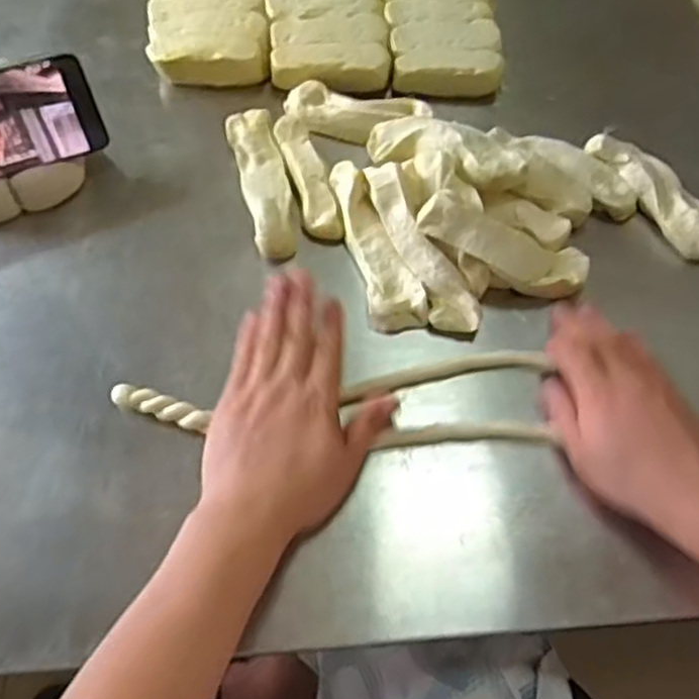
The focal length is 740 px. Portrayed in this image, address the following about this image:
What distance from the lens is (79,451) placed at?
540 millimetres

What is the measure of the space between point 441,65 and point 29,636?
555mm

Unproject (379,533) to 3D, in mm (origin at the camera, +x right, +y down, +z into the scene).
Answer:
(21, 127, 504)

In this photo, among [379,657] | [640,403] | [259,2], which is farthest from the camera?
[259,2]

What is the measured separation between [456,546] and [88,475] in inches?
10.39

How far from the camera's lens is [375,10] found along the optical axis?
674 millimetres

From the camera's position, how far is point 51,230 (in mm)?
633

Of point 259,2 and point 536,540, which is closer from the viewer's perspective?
point 536,540

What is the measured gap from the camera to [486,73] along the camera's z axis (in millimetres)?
655

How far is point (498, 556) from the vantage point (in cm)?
49.2

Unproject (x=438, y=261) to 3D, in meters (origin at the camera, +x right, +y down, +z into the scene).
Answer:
(0.069, -0.068, 0.564)

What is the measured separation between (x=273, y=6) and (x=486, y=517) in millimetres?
495

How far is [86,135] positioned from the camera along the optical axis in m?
0.629

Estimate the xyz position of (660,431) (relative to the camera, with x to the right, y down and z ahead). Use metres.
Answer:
(0.203, 0.054, 0.470)

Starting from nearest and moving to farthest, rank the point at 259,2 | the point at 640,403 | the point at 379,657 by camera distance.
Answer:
1. the point at 640,403
2. the point at 379,657
3. the point at 259,2

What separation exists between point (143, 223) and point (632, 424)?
41.6cm

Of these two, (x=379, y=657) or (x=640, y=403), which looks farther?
(x=379, y=657)

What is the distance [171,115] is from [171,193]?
96 mm

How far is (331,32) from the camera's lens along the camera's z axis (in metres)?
0.669

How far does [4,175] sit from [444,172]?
359 millimetres

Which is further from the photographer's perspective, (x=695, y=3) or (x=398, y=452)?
(x=695, y=3)

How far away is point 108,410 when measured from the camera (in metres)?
0.550

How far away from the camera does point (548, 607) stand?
0.480 m
